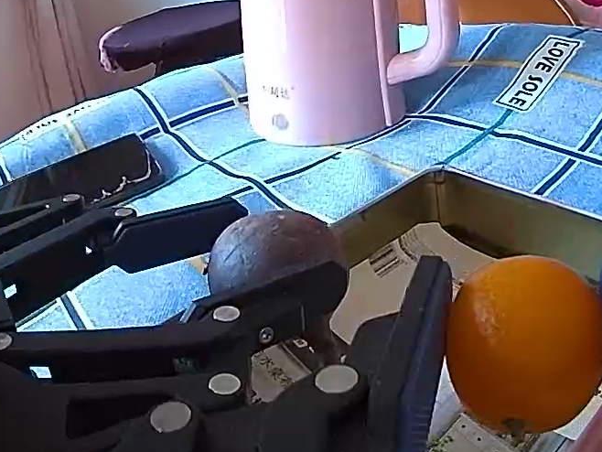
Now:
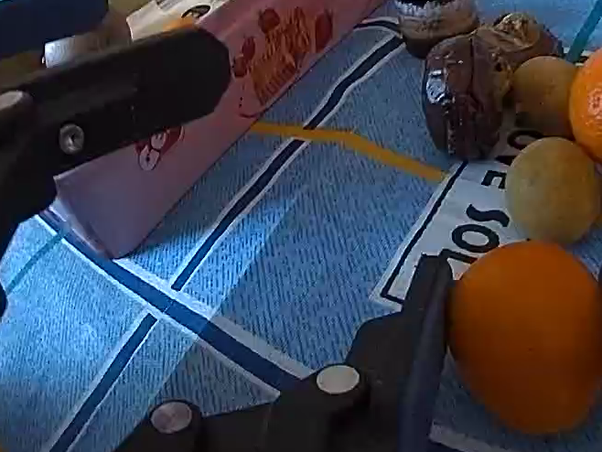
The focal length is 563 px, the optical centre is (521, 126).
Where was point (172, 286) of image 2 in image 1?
out of view
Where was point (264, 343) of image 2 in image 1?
out of view
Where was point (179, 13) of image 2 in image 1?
[399, 288]
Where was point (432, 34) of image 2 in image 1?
out of view
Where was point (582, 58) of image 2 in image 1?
out of view
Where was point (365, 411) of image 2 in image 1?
on the gripper
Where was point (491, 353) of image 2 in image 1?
out of view
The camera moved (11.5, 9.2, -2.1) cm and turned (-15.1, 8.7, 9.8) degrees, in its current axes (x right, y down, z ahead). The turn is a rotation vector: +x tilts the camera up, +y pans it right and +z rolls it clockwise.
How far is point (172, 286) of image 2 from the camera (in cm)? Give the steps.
In image 1: out of view, so can't triangulate
Depth ≈ 14.1 cm
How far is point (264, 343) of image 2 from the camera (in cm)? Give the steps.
In image 1: out of view, so can't triangulate
Depth ≈ 12.6 cm
